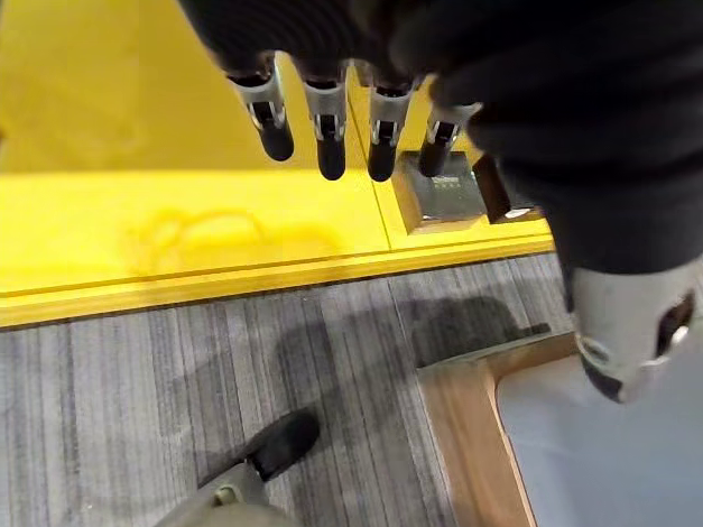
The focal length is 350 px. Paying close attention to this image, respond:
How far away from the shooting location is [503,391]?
499 mm

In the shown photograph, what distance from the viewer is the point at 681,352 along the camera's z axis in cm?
25.6

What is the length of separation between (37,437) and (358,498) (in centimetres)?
47.0

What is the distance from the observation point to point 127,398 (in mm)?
526

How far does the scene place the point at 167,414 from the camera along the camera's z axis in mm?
529

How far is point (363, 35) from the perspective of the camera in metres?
0.065

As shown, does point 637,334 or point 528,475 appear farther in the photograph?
point 528,475

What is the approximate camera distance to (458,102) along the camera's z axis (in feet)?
0.207

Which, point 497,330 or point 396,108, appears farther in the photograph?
point 497,330

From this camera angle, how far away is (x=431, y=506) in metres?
0.538

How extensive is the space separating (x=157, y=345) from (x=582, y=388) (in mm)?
576

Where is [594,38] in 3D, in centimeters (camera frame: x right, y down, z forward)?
(3.1, -2.9, 4.6)

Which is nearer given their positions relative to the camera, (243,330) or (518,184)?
(518,184)

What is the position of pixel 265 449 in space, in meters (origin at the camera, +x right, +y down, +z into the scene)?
(-0.134, 0.288, 0.535)

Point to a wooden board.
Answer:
(466, 443)

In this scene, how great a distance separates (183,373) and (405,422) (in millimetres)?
369

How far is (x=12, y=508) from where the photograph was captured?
1.511ft
